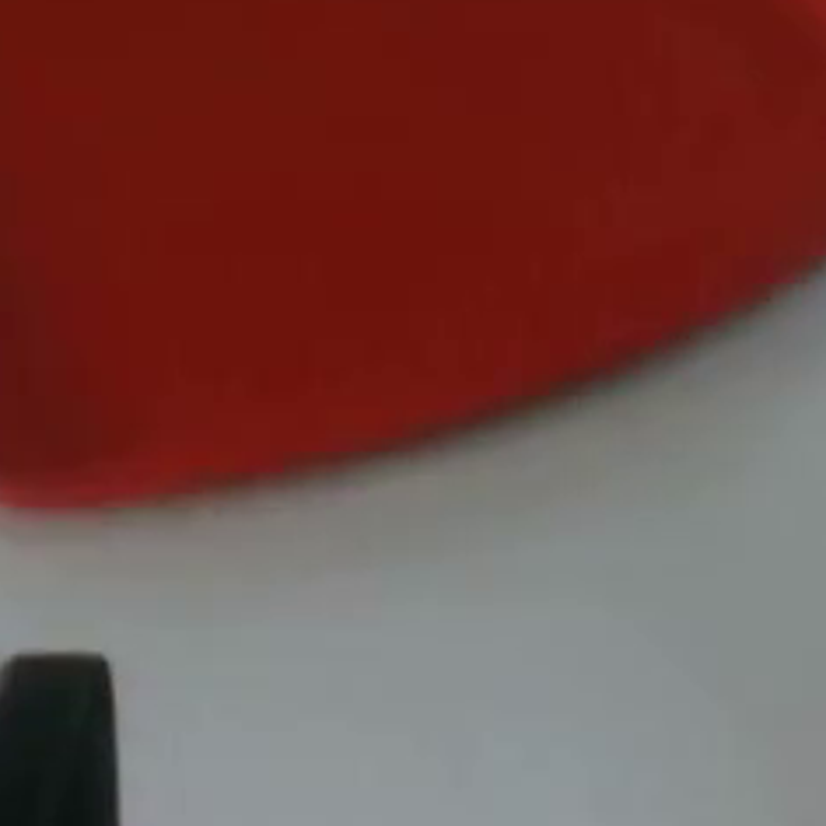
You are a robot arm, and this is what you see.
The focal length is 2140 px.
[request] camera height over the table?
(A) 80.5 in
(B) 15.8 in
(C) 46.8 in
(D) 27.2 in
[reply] B
